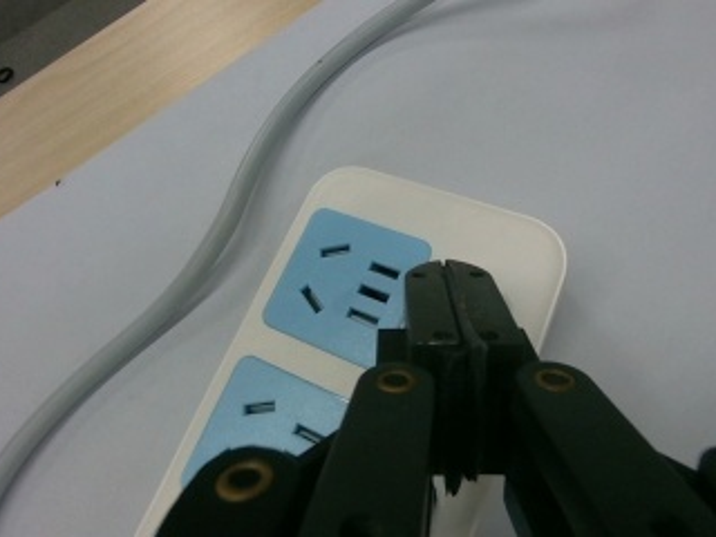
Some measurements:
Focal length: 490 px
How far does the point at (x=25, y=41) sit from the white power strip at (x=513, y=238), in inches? The distance is about 70.3 in.
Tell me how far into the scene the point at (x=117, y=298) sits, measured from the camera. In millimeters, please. Looks like 177 mm.
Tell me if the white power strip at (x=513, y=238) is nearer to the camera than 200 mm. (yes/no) Yes
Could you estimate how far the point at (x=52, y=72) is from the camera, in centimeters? Roughly 26.4 cm.
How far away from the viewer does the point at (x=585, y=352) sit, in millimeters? Estimated at 128 mm.
